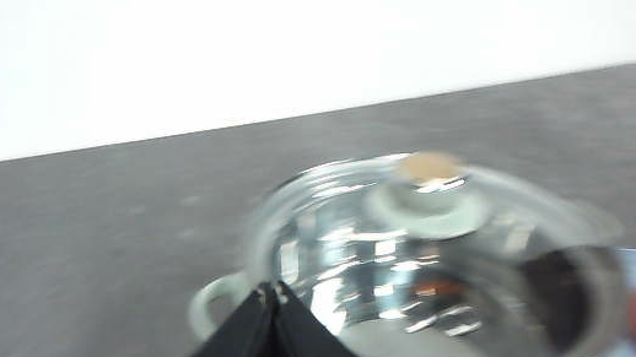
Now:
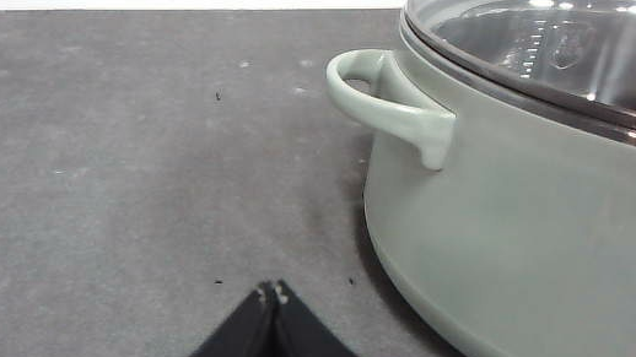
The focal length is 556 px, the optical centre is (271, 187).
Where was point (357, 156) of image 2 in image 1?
hidden
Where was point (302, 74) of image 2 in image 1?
[190, 213]
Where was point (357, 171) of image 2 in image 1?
hidden
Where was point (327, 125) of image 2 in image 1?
[214, 270]
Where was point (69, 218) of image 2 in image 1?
out of view
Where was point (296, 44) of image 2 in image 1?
[181, 179]
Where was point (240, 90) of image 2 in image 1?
[137, 242]
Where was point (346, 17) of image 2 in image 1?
[222, 138]
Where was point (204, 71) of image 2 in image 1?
[103, 225]
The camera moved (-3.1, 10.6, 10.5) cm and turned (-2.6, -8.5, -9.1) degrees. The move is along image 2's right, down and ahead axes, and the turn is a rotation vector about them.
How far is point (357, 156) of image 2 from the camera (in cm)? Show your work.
In image 1: hidden, so can't triangulate
Estimated depth ~ 41.7 cm
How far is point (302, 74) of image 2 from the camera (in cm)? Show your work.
In image 1: (190, 213)
Lens distortion: small
With the camera's turn undone = (190, 213) rotated by (2.6, 8.5, 9.1) degrees = (272, 181)
Shift in y = 181 - 74 = 107 px
Pixels from centre = 181 - 187 = -6 px
Depth = (focal length * move down - pixels from centre * move ahead) / shift = (556 * 10.6 - (-6) * 10.5) / 107 = (5893.6 - (-63)) / 107 = 5956.6 / 107 = 55.7 cm
